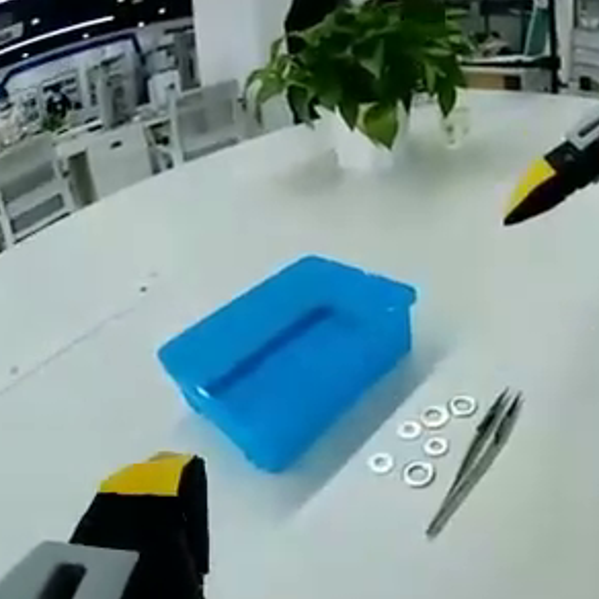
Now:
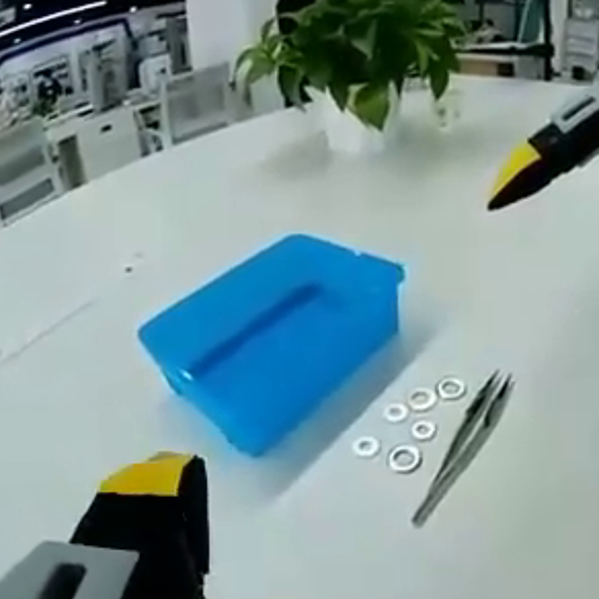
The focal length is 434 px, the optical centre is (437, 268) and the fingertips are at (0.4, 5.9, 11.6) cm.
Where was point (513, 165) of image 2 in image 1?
[529, 181]
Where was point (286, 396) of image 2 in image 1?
[302, 414]
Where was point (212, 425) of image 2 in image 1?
[230, 442]
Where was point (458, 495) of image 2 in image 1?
[470, 508]
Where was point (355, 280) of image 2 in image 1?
[369, 300]
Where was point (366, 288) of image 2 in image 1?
[379, 308]
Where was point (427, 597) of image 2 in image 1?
out of view
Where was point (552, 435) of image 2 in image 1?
[562, 450]
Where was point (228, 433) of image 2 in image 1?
[246, 450]
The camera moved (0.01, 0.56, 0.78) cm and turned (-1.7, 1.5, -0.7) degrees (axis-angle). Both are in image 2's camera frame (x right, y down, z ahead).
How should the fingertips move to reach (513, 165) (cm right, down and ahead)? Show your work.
In image 1: (529, 181)
Lens distortion: too large to triangulate
Estimated depth ~ 27.3 cm
Right of the camera ~ 4.9 cm
Down from the camera ~ -6.7 cm
From the fingertips = (right, down, depth) - fingertips = (4.9, -6.7, 27.3) - (0.4, 5.9, 11.6) = (4.5, -12.6, 15.7) cm
If I closed now, would that point be between the fingertips? no
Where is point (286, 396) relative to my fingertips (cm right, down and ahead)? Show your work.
In image 1: (302, 414)
Lens distortion: too large to triangulate
Estimated depth ~ 23.5 cm
Right of the camera ~ -8.9 cm
Down from the camera ~ 7.5 cm
From the fingertips = (right, down, depth) - fingertips = (-8.9, 7.5, 23.5) - (0.4, 5.9, 11.6) = (-9.3, 1.6, 11.9) cm
If I closed now, would that point be between the fingertips? no
